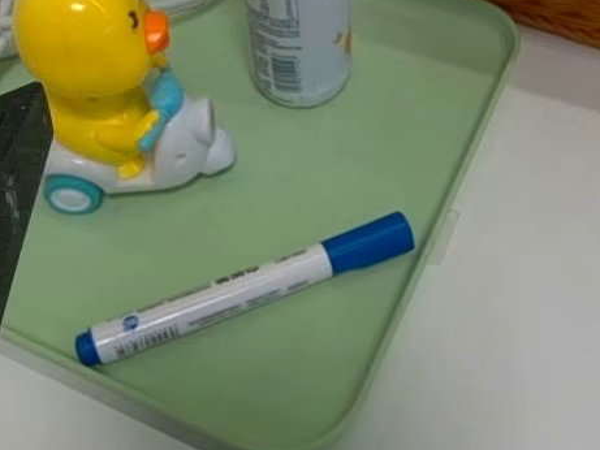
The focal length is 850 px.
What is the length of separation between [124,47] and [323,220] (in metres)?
0.121

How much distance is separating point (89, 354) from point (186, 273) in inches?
2.20

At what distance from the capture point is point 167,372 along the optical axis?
0.345 m

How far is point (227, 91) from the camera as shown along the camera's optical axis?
430 millimetres

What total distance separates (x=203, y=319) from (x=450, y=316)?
0.333ft

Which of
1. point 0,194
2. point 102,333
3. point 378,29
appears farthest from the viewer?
point 378,29

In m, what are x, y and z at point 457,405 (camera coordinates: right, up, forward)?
(0.061, -0.069, 0.333)

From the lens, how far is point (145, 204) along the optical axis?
0.392 meters

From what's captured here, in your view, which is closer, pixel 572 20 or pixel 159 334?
pixel 159 334

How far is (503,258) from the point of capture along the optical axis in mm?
369

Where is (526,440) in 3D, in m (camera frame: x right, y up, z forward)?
(0.084, -0.080, 0.324)

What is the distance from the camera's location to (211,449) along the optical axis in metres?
0.328

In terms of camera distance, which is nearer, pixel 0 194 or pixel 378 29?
pixel 0 194

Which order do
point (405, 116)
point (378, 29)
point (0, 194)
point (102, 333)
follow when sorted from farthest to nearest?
point (378, 29), point (405, 116), point (102, 333), point (0, 194)

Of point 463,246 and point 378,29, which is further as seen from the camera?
point 378,29

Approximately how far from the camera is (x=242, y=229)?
38.1 cm

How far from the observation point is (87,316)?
0.361 metres

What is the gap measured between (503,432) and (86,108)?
209 millimetres

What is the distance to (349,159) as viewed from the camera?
400mm

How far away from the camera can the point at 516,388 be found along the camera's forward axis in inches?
13.19

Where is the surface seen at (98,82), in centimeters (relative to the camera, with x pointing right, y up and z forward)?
(-7.7, 5.5, 32.0)

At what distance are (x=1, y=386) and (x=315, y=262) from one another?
13.7 cm

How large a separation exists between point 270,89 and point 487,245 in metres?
0.128
